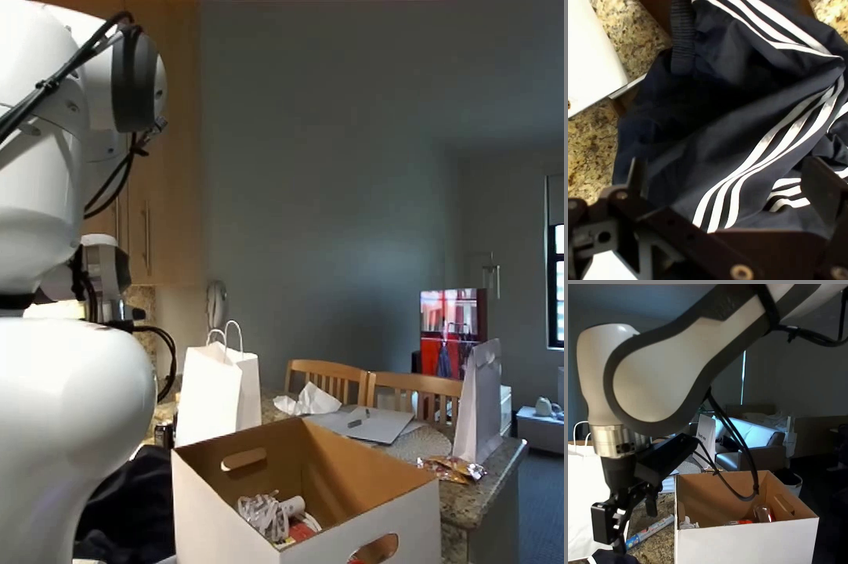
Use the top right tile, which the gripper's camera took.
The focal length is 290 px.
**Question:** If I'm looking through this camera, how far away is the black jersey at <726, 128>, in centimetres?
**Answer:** It's roughly 33.4 centimetres from the lens.

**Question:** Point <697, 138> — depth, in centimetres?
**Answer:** I'd estimate 32.6 centimetres.

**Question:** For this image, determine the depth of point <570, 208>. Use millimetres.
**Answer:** It's 99 millimetres away.

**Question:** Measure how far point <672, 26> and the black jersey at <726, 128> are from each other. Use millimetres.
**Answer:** About 150 millimetres, straight-line.

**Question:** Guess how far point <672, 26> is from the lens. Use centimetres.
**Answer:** 36.2 centimetres.

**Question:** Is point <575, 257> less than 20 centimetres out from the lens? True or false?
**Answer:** true

